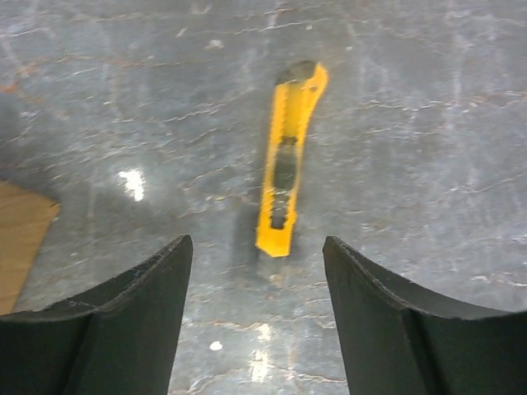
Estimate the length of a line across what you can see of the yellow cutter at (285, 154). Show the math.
Real size ≈ 13.0 cm
Endpoints: (264, 251), (306, 61)
Apparent size = √((306 - 264)² + (251 - 61)²) = 195 px
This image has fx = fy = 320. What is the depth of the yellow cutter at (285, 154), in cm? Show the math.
Depth = focal length · real size / apparent size = 320 · 13.0 / 195 = 21.3 cm
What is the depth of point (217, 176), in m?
0.21
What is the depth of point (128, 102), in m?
0.21
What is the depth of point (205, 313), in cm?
21.8
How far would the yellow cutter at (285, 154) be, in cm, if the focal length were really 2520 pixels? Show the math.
Depth = focal length · real size / apparent size = 2520 · 13.0 / 195 = 168.0 cm
